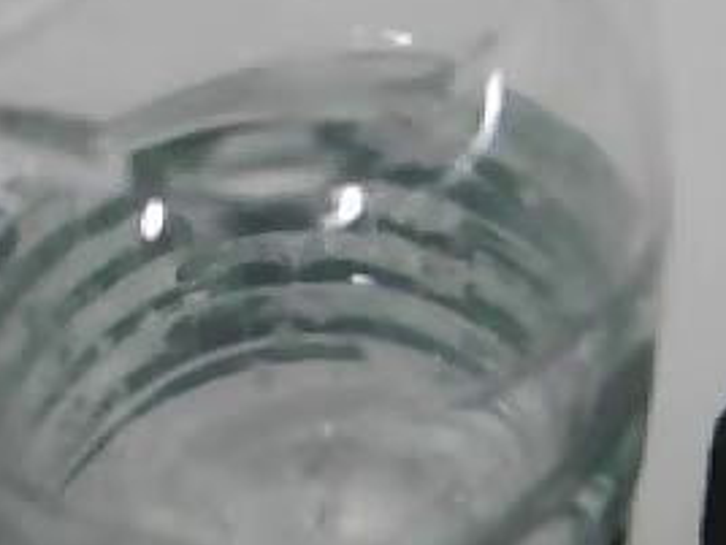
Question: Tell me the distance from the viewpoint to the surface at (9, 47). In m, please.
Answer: 0.311 m

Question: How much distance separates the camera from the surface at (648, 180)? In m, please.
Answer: 0.256 m

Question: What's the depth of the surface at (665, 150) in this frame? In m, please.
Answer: 0.263 m

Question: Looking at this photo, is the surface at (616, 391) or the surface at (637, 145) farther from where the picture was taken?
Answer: the surface at (637, 145)

